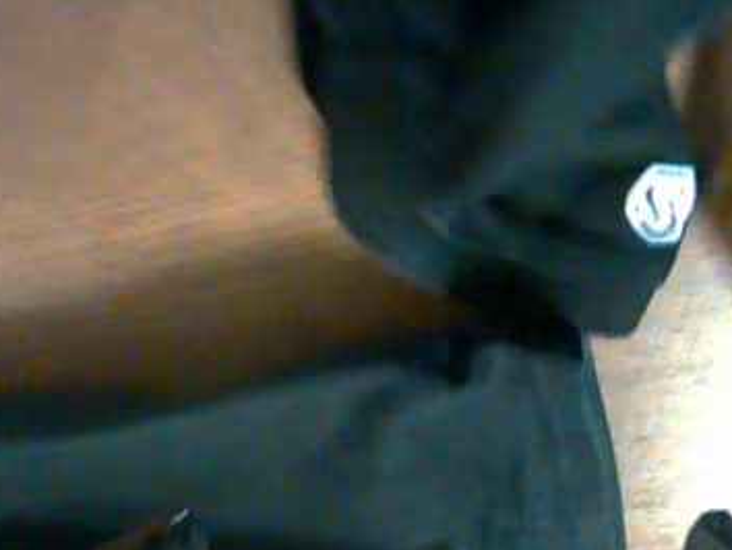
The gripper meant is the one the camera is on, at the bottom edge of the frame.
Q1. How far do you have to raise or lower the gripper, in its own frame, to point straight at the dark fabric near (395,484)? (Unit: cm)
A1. Down: 5.9 cm.

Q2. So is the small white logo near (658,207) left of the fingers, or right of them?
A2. Right.

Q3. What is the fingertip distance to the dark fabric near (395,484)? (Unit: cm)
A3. 10.4 cm.

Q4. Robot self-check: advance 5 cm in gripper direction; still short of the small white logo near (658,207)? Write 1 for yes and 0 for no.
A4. 1

